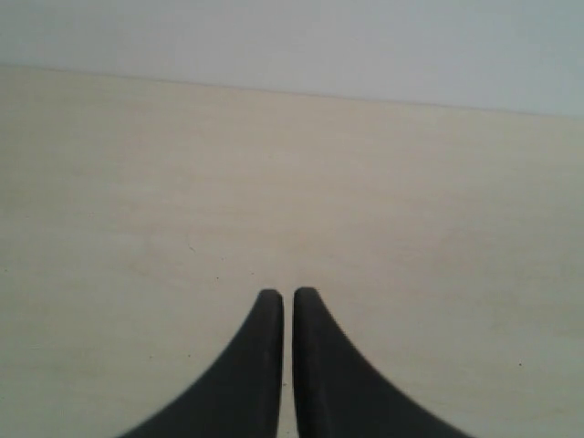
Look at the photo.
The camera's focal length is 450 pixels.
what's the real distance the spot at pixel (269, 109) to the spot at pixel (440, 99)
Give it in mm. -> Approximately 248 millimeters
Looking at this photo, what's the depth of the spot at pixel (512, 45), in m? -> Approximately 0.601 meters
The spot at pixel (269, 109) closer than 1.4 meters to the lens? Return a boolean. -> True
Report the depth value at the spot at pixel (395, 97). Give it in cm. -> Approximately 65.9 centimeters
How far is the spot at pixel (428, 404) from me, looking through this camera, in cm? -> Approximately 28.4 centimeters
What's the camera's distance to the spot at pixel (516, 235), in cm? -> Approximately 42.8 centimeters
